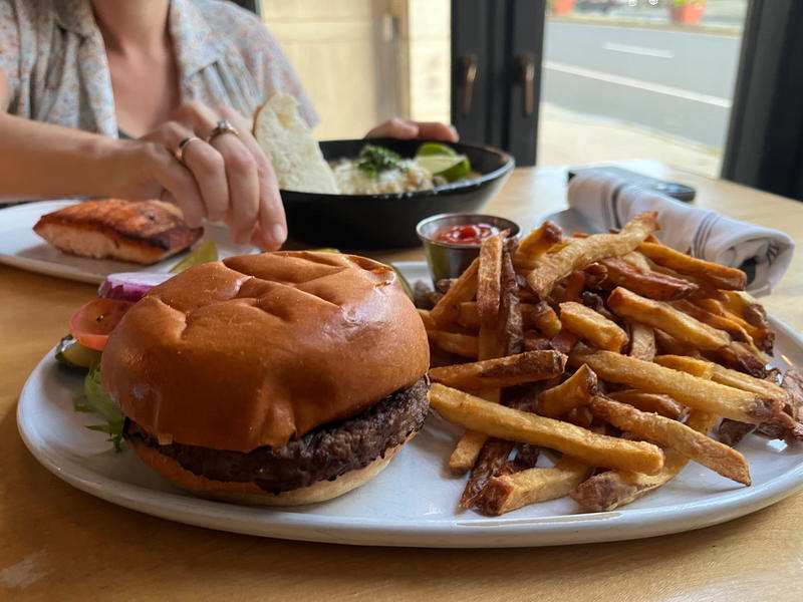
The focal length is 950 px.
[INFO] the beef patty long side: 0.109 meters
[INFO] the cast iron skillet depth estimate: 0.574 meters
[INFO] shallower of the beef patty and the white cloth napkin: the beef patty
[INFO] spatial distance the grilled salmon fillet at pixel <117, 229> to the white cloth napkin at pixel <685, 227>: 0.340 meters
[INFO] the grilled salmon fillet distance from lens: 0.563 meters
